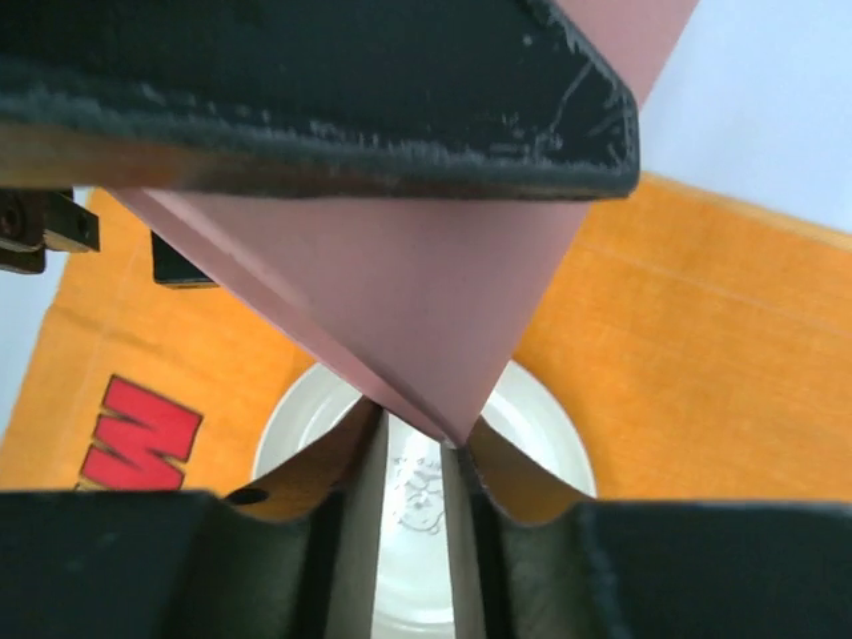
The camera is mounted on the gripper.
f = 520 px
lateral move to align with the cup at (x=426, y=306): right 0.4 cm
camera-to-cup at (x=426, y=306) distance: 7.6 cm
